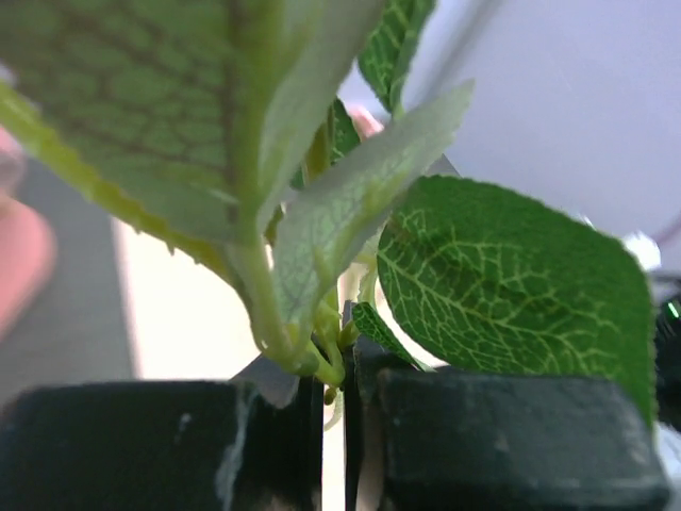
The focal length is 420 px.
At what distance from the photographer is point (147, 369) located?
0.51 meters

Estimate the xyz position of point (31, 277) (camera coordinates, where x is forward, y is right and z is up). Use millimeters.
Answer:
(491, -369, -23)

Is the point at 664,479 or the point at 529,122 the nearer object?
the point at 664,479

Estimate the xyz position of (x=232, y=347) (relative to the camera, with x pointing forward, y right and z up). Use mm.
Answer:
(559, -146, -120)

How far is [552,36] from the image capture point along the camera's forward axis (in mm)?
758

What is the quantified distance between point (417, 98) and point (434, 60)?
0.11 m

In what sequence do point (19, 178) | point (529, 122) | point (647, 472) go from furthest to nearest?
point (529, 122) → point (19, 178) → point (647, 472)

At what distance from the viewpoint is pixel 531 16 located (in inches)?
30.80

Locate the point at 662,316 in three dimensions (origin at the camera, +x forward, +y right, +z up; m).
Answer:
(0.301, 0.234, -0.043)

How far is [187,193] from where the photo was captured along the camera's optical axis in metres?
0.07

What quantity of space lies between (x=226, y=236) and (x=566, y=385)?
2.18 inches

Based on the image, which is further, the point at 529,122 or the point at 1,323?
the point at 529,122

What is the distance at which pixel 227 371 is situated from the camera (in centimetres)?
53.9

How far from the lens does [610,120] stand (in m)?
0.71

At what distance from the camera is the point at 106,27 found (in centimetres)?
4.6

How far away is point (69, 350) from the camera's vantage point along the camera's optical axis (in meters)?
0.49

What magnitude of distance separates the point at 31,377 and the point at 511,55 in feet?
3.11

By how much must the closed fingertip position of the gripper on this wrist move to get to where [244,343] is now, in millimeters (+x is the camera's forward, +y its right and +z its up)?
(417, -129, -98)

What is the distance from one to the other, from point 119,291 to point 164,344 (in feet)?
0.31

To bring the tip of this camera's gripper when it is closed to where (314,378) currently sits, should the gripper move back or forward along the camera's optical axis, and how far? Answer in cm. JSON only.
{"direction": "back", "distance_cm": 6.5}

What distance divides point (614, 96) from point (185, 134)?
0.84m

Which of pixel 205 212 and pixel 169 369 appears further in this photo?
pixel 169 369

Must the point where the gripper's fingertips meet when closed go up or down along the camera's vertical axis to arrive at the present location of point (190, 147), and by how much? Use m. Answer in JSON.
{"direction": "up", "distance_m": 0.034}

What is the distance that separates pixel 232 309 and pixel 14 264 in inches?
10.36

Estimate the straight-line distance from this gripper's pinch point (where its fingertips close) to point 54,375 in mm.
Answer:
467

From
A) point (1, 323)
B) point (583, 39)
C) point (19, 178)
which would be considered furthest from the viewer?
point (583, 39)

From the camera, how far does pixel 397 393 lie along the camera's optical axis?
35 mm
